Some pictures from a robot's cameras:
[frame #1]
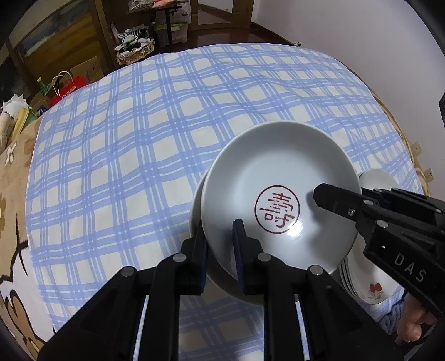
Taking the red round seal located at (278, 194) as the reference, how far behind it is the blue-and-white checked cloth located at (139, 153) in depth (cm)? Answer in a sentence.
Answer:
Compared with the red round seal located at (278, 194), the blue-and-white checked cloth located at (139, 153) is farther from the lens by 6.2 cm.
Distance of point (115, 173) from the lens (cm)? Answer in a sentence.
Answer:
Measured from the camera, point (115, 173) is 18.4 cm away.
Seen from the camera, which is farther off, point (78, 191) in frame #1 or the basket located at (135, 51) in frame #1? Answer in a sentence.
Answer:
Ranking point (78, 191) in frame #1 and the basket located at (135, 51) in frame #1 by depth, the farther comes out as the basket located at (135, 51) in frame #1.
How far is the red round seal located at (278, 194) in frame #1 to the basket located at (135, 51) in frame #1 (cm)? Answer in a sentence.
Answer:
The 3D distance between the red round seal located at (278, 194) in frame #1 and the basket located at (135, 51) in frame #1 comes to 117.6 cm.
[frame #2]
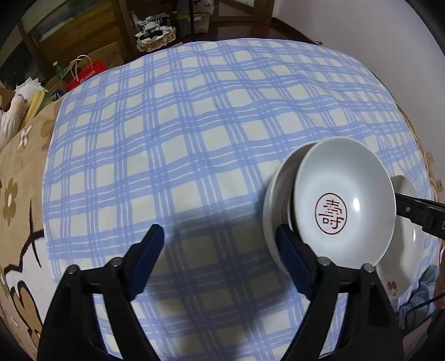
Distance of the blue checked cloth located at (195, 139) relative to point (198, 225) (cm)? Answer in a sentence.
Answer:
Taking depth into account, point (198, 225) and the blue checked cloth located at (195, 139) are 9.7 cm apart.
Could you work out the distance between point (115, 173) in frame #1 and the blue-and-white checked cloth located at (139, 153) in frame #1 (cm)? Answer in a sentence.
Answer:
The direct distance between point (115, 173) in frame #1 and the blue-and-white checked cloth located at (139, 153) in frame #1 works out to 4.0 cm.
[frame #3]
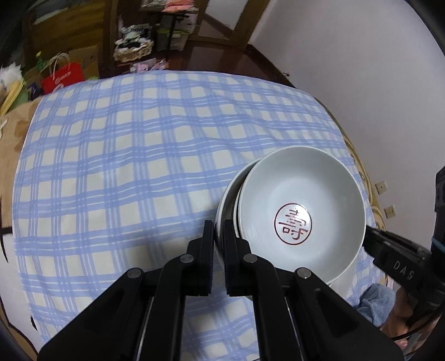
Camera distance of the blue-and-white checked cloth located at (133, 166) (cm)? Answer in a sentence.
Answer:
The scene depth at the blue-and-white checked cloth located at (133, 166) is 22.3 cm.
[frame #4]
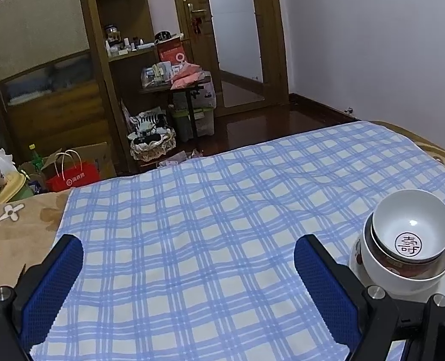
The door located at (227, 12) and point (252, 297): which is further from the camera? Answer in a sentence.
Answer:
Of the door located at (227, 12) and point (252, 297), the camera is farther from the door located at (227, 12).
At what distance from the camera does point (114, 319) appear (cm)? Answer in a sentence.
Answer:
In camera coordinates, point (114, 319) has a depth of 29.3 cm.
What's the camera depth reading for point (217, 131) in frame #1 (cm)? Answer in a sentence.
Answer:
Measured from the camera, point (217, 131) in frame #1 is 20.8 cm away.
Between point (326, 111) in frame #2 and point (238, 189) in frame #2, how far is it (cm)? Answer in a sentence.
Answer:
The vector from point (238, 189) in frame #2 to point (326, 111) in frame #2 has a length of 19.0 cm.
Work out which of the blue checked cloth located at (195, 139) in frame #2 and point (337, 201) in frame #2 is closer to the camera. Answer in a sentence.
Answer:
Between the blue checked cloth located at (195, 139) in frame #2 and point (337, 201) in frame #2, the one that comes first in depth is point (337, 201) in frame #2.
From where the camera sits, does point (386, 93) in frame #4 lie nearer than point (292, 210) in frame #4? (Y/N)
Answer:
N
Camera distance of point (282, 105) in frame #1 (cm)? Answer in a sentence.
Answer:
The estimated depth of point (282, 105) in frame #1 from the camera is 22.9 cm.
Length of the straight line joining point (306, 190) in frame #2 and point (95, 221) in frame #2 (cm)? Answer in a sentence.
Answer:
The distance separating point (306, 190) in frame #2 and point (95, 221) in frame #2 is roughly 23.1 cm.
